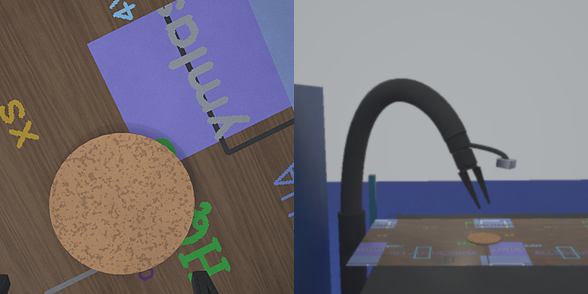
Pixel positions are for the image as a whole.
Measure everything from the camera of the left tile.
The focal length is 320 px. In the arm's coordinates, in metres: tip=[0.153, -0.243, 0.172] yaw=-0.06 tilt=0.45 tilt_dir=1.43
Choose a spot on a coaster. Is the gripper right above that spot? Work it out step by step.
Coaster: pixel (121, 203)
Where the gripper would land: (106, 206)
Offset right in the image ≈ 0.010 m
Offset up in the image ≈ 0.002 m
Image right, in the arm's axes = (cos(yaw), sin(yaw)) = (cos(-0.06), sin(-0.06)) = (0.998, -0.060)
Image up, in the arm's axes = (-sin(yaw), cos(yaw)) = (0.060, 0.998)
Move = offset right × image right + offset up × image up = 0.010 × (0.998, -0.060) + 0.002 × (0.060, 0.998) = (0.010, 0.001) m
New position = tip + move = (0.153, -0.243) + (0.010, 0.001) = (0.163, -0.242) m
Distance to move = √(0.010² + 0.001²) = 0.010 m
Lined up (within 0.02 m)? 0.010 < 0.02, so yes
